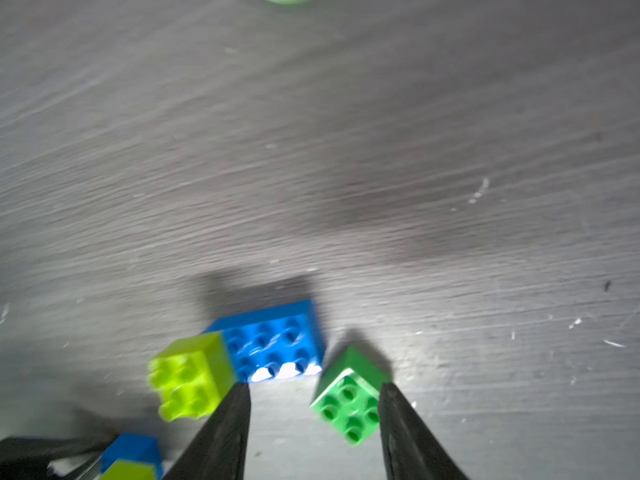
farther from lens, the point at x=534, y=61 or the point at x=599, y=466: the point at x=599, y=466
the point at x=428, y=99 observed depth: 12.1 cm
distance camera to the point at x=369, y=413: 13.6 cm
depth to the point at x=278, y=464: 18.3 cm
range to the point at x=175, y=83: 14.7 cm
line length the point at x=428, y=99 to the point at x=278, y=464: 22.5 cm
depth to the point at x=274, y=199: 14.7 cm
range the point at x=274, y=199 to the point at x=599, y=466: 21.0 cm
